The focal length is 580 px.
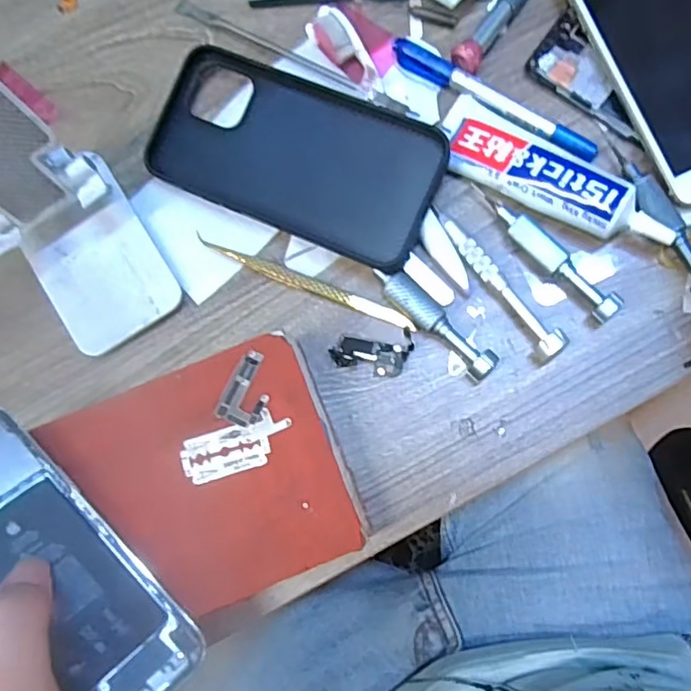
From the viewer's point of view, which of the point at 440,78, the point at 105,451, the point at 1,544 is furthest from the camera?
the point at 440,78

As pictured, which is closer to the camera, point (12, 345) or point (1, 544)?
point (1, 544)

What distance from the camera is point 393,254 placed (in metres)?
0.32

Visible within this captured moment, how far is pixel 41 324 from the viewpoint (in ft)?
1.15

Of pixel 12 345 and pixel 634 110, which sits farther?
pixel 12 345

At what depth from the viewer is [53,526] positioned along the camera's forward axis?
0.28m

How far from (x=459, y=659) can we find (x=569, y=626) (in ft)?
0.29

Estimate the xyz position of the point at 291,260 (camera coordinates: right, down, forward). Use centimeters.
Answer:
(-2.9, -4.7, 33.8)

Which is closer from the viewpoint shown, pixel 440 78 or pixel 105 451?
pixel 105 451

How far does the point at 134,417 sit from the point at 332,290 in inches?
4.83

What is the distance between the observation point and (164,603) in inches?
10.80

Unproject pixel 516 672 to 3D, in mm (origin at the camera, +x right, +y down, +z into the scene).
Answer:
(116, 221, 367)

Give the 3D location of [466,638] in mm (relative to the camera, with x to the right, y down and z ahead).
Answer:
(92, 221, 415)

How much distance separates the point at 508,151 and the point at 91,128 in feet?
0.80

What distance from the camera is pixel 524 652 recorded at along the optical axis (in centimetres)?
37.5

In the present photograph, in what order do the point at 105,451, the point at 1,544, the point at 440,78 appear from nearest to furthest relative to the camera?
1. the point at 1,544
2. the point at 105,451
3. the point at 440,78

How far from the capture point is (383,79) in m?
0.35

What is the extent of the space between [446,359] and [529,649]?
0.22m

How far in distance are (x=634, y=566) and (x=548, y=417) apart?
190 mm

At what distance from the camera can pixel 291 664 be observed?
17.09 inches

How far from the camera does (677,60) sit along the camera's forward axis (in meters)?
0.31

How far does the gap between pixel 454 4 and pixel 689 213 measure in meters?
0.18

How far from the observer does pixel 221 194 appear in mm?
347
